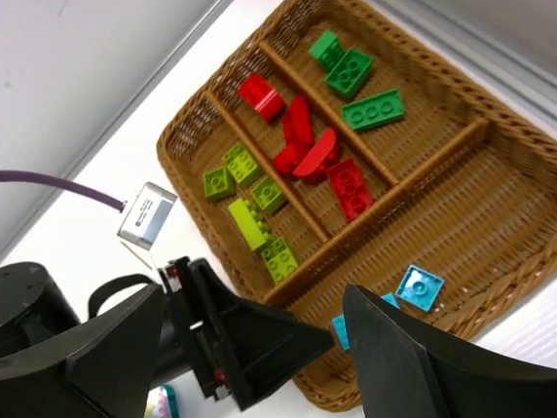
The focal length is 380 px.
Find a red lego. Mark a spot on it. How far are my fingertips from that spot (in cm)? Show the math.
Where the fingertips would meet: at (252, 293), depth ≈ 14.9 cm
Red lego: at (255, 91), depth ≈ 46.1 cm
Ahead = object depth - fingertip depth = 46.1 - 14.9 = 31.2 cm
Right of the fingertips ≈ -0.2 cm
Down from the fingertips ≈ -19.8 cm
Total distance = √(ahead² + right² + down²) = √(31.2² + (-0.2)² + (-19.8)²) = 37.0 cm
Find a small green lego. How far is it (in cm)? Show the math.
Pixel: (268, 196)
Opposite edges: (258, 183), (278, 209)
Span in pixels = √((278 - 258)² + (209 - 183)²) = 33 px
Real span ≈ 4.0 cm
Depth = focal length × real span / span in pixels = 380 × 4.0 / 33 = 46.1 cm
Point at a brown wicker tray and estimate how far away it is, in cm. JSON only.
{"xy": [463, 176], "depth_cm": 37.1}
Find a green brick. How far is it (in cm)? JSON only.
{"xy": [374, 111], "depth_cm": 41.7}
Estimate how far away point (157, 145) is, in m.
0.499
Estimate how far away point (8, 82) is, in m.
0.576
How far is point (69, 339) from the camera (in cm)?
9.2
